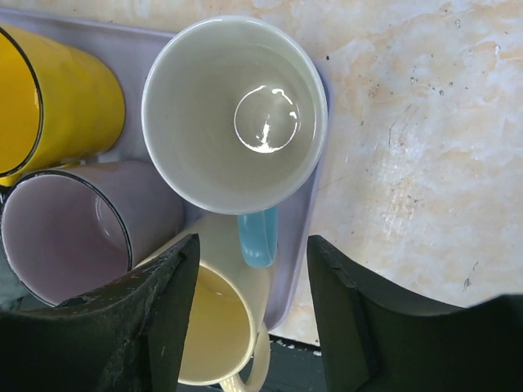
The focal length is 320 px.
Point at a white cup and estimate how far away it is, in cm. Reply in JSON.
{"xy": [234, 101], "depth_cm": 22.8}
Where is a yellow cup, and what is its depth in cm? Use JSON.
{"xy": [62, 108], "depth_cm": 18.3}
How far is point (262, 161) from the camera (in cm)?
21.9
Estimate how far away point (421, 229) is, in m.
0.23
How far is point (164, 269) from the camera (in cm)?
10.1
